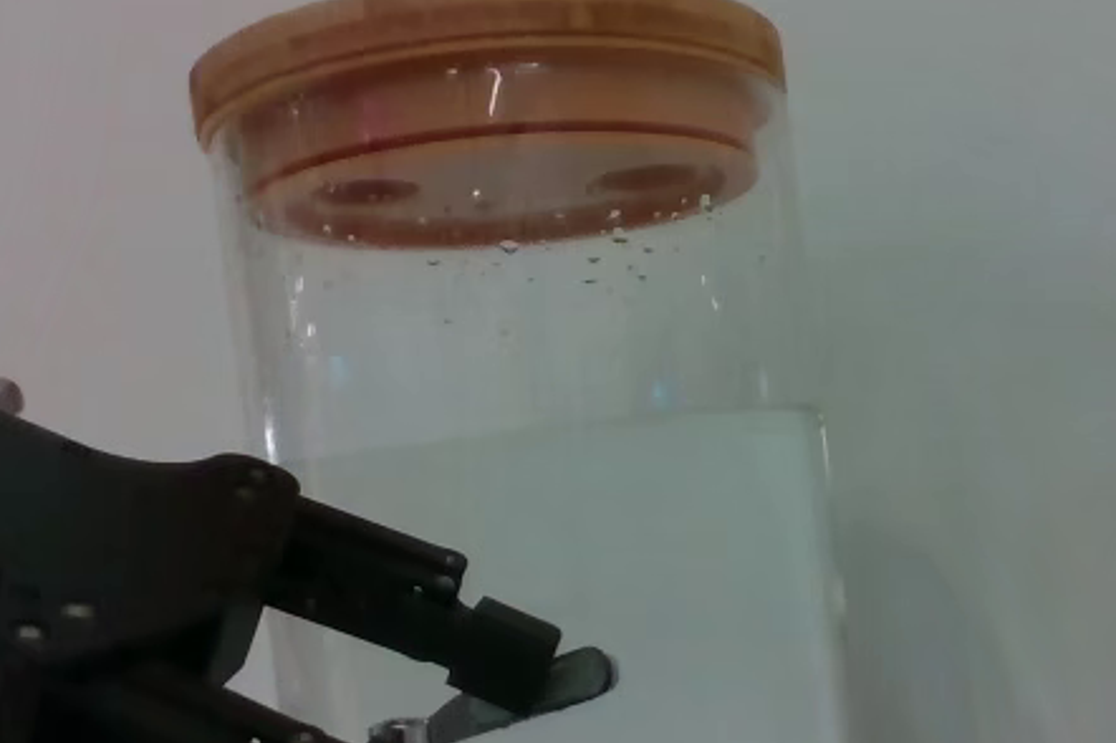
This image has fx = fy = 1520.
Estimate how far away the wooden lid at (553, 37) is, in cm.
36.9
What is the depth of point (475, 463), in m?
0.352
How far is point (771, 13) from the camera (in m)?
0.521
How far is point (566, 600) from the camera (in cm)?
35.1
